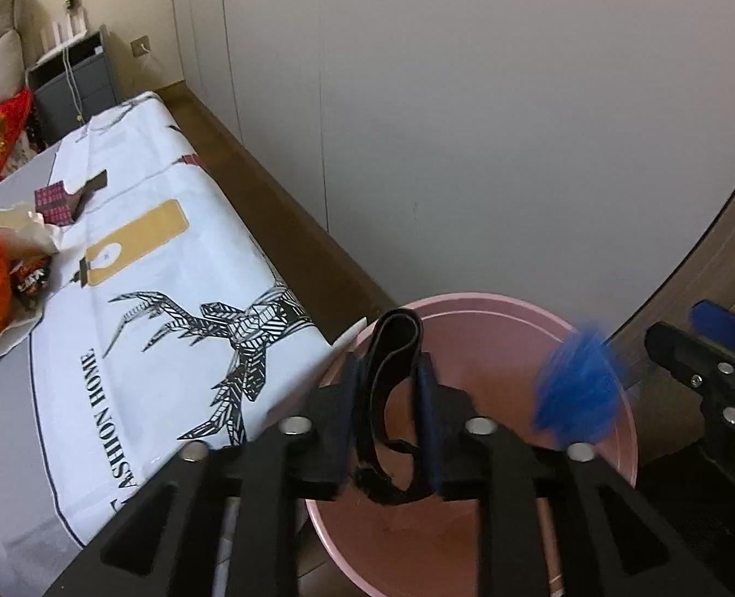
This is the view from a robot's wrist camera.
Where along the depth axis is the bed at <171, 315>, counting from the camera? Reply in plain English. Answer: From where the picture was taken, the bed at <171, 315> is about 8.0 in away.
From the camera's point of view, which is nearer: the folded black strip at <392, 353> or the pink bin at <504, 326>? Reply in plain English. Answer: Of the two, the folded black strip at <392, 353> and the pink bin at <504, 326>, the one nearest the camera is the folded black strip.
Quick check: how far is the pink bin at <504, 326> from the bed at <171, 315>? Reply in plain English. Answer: Measured in 3D, the distance from the pink bin at <504, 326> to the bed at <171, 315> is 10.3 in.
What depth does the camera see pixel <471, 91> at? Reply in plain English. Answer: In this image, the depth of pixel <471, 91> is roughly 8.8 in.
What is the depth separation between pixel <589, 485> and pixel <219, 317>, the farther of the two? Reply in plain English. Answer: Subtracting the depth of pixel <589, 485> from that of pixel <219, 317> gives 6.1 in.
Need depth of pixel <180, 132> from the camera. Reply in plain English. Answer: The camera's distance to pixel <180, 132> comes out to 14.7 in.
